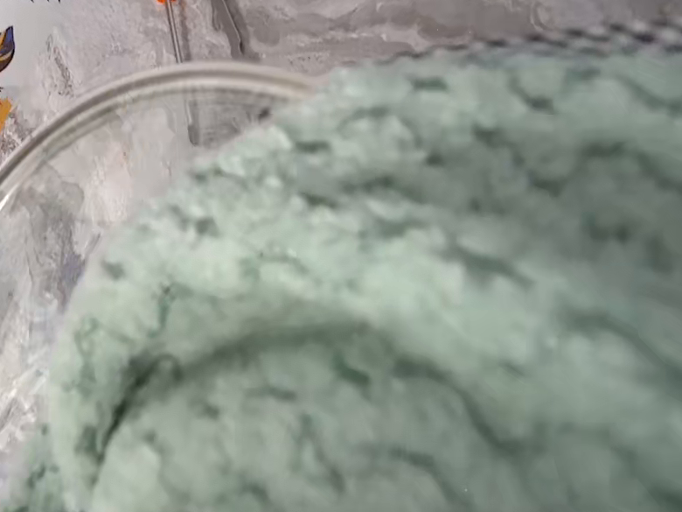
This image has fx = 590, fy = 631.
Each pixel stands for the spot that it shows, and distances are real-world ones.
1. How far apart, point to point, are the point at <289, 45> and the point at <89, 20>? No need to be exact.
10in
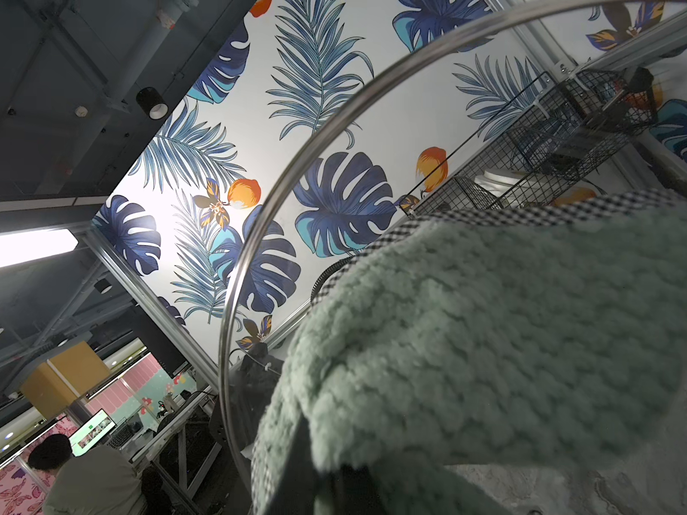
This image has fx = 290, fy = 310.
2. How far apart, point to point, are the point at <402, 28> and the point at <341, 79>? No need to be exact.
6in
